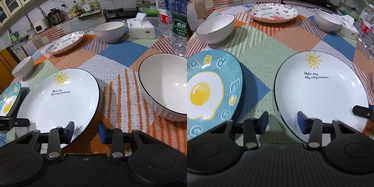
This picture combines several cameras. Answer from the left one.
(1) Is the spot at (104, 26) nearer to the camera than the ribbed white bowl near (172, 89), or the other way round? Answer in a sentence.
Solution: Between the ribbed white bowl near (172, 89) and the spot at (104, 26), the one closer to the camera is the ribbed white bowl near (172, 89).
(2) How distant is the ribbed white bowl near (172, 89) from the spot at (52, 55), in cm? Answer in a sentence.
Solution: distance from the spot at (52, 55) to the ribbed white bowl near (172, 89) is roughly 47.3 centimetres
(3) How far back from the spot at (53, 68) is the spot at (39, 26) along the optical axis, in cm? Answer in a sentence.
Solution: The depth gap between the spot at (53, 68) and the farther spot at (39, 26) is 90.9 centimetres.
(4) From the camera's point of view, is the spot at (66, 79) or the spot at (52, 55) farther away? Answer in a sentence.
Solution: Seen from the camera, of the spot at (52, 55) and the spot at (66, 79) the further one is the spot at (52, 55).
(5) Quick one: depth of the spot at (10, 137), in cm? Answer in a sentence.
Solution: The z-distance from the camera to the spot at (10, 137) is 20.7 centimetres.
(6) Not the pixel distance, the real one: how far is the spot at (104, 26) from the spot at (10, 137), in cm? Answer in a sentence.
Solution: The estimated distance from the spot at (10, 137) to the spot at (104, 26) is 49.4 centimetres.
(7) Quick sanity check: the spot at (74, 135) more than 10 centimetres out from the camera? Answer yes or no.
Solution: Yes
